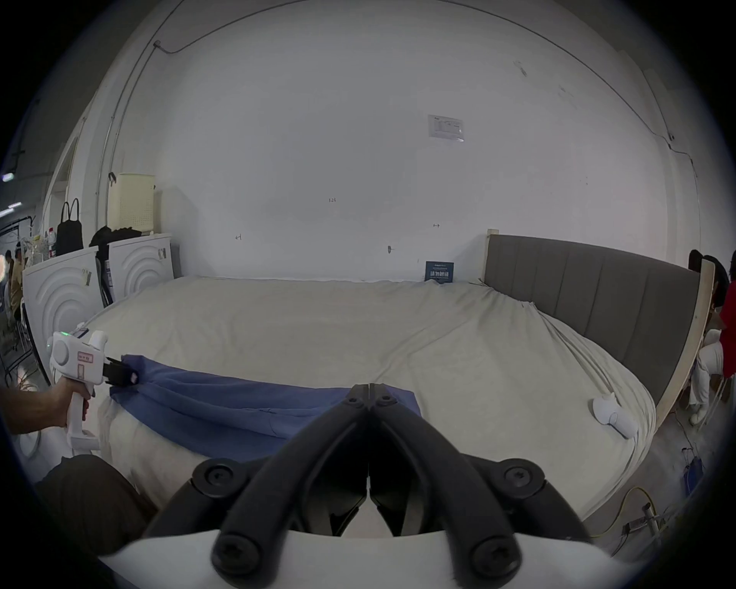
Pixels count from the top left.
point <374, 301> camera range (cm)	85
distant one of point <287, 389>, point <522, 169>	point <522, 169>
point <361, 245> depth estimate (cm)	126
